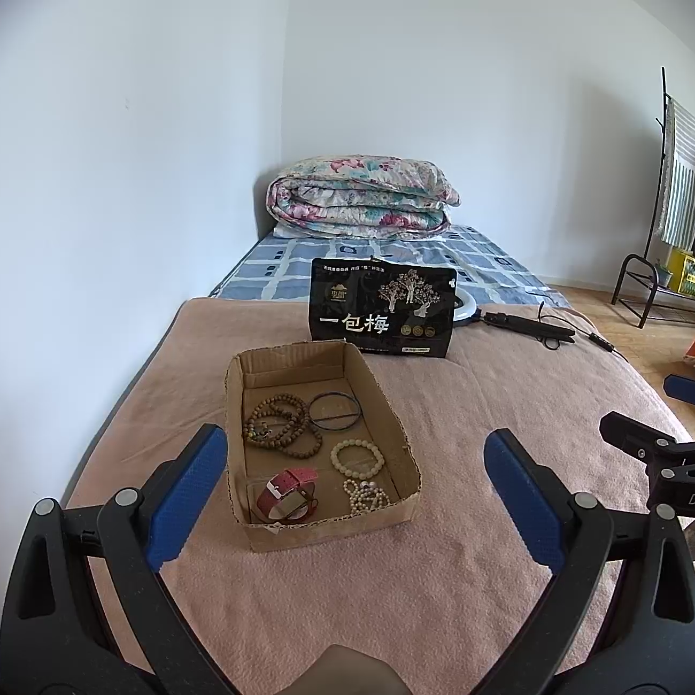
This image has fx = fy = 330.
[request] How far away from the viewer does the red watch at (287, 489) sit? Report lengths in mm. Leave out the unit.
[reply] 257
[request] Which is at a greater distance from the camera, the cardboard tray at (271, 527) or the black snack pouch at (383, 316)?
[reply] black snack pouch
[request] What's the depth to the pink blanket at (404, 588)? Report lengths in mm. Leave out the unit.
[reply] 230
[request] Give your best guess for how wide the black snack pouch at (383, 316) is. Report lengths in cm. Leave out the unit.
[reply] 14.9
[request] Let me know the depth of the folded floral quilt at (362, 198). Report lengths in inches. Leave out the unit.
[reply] 45.9
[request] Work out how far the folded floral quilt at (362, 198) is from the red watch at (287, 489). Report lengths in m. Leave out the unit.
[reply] 1.122
